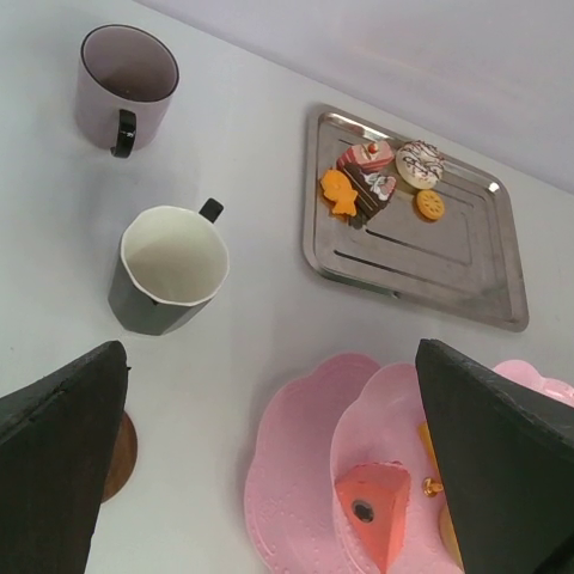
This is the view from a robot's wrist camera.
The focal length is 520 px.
Question: Imagine someone sliding the yellow cookie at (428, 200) over to the black mug at (171, 272). Right or left, in the image?
Answer: Left.

Question: Please state whether the mauve mug at (128, 74) is down or up from the rectangular steel tray at (445, 263) in the image frame.
Answer: Up.

Question: How do I get the rectangular steel tray at (445, 263) to the location of the black mug at (171, 272)? Answer in camera directions: left/right, up/down, forward/back.
Answer: 12.5 inches to the left, then 0.7 inches down, then 8.5 inches back.

Question: is the rectangular steel tray at (445, 263) left or right of the mauve mug at (128, 74) in this picture?
Answer: Right.

Question: Which direction in the image, down or up, should the mauve mug at (128, 74) be moved toward the yellow cookie?
Answer: Down.

Question: Is the black mug at (171, 272) too broad to fit between fingers with a 1 inch opening?
Answer: Yes.

Question: Along the camera's depth axis, is the yellow cookie farther or closer than the black mug at (171, 272)?
Answer: Farther.

